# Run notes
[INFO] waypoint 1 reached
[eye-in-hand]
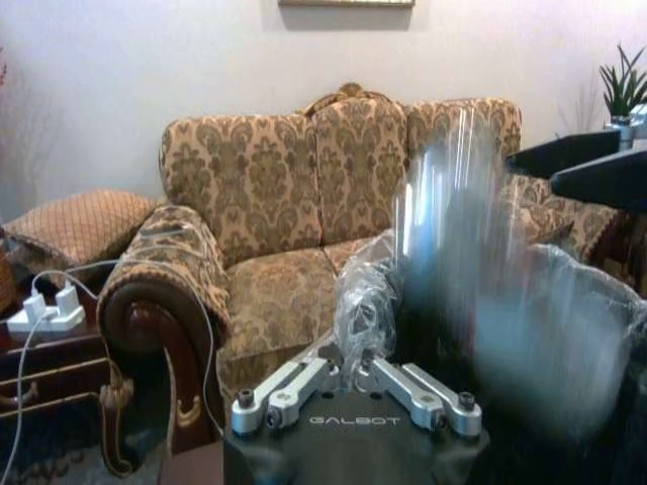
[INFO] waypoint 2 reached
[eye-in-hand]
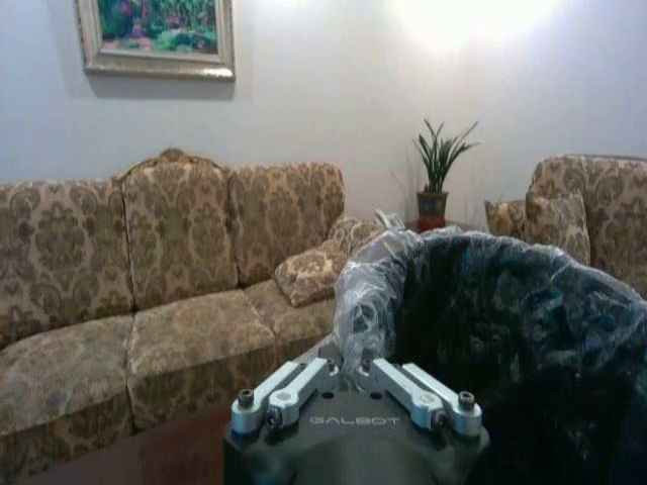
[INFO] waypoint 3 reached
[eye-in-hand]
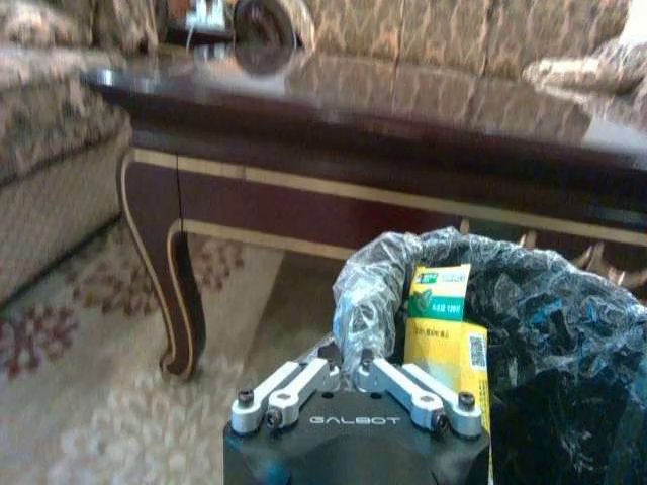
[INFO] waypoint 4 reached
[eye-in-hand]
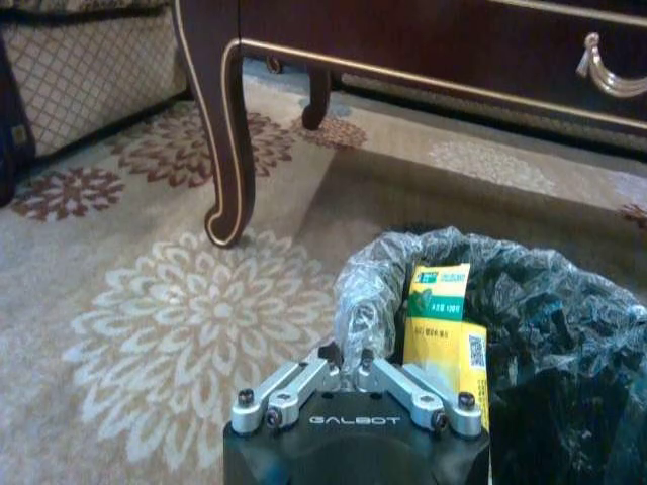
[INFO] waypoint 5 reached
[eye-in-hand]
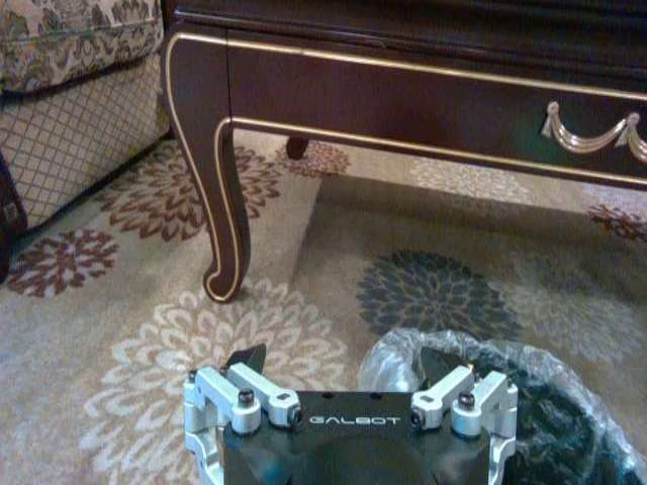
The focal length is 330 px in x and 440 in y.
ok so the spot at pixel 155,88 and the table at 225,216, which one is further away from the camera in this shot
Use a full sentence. Of the spot at pixel 155,88 and the table at 225,216, the one sitting further away is the spot at pixel 155,88.
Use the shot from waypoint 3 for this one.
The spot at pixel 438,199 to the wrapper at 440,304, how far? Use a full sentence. From the spot at pixel 438,199 to the wrapper at 440,304 it is 0.35 m.
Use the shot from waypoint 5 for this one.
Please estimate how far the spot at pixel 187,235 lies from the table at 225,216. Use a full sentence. Measured in 3D, the distance from the spot at pixel 187,235 to the table at 225,216 is 0.30 m.
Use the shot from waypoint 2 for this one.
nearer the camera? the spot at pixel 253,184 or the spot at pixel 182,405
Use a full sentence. Between the spot at pixel 253,184 and the spot at pixel 182,405, the one closer to the camera is the spot at pixel 182,405.
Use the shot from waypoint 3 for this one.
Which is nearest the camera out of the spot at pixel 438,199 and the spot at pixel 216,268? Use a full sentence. Of the spot at pixel 438,199 and the spot at pixel 216,268, the lower depth value goes to the spot at pixel 438,199.
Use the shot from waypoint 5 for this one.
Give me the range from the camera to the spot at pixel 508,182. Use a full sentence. From where the picture was taken, the spot at pixel 508,182 is about 1.37 m away.
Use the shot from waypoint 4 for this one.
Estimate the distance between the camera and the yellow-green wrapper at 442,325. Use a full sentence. Relative to the camera, the yellow-green wrapper at 442,325 sits at a depth of 0.24 m.
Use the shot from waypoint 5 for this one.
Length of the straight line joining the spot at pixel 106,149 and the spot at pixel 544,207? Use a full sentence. As the crow flies, the spot at pixel 106,149 to the spot at pixel 544,207 is 1.51 m.
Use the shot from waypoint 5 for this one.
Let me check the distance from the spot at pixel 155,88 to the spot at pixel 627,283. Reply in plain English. Straight-line distance, the spot at pixel 155,88 to the spot at pixel 627,283: 1.56 m.
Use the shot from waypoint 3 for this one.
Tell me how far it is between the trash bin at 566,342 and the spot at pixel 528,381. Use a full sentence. The actual distance between the trash bin at 566,342 and the spot at pixel 528,381 is close to 0.04 m.
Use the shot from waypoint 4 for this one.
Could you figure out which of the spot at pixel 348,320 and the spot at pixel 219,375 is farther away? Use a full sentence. Comparing the spot at pixel 348,320 with the spot at pixel 219,375, the object at greater depth is the spot at pixel 219,375.
